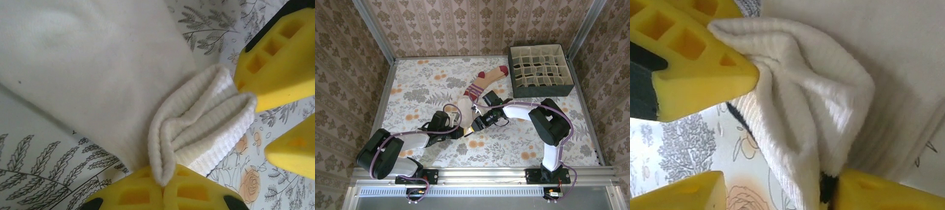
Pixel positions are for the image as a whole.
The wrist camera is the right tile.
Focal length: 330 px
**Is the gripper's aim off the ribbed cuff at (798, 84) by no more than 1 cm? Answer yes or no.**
No

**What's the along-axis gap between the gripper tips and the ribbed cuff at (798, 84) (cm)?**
2.4

